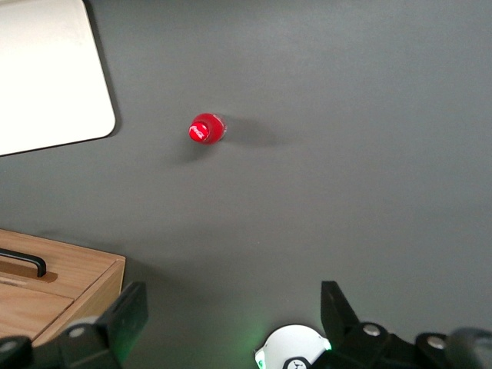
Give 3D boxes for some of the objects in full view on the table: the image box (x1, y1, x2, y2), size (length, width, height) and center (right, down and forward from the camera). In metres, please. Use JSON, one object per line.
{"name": "red bottle", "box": [188, 113, 227, 145], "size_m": [0.046, 0.044, 0.190], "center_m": [-0.058, -0.096, 0.503]}

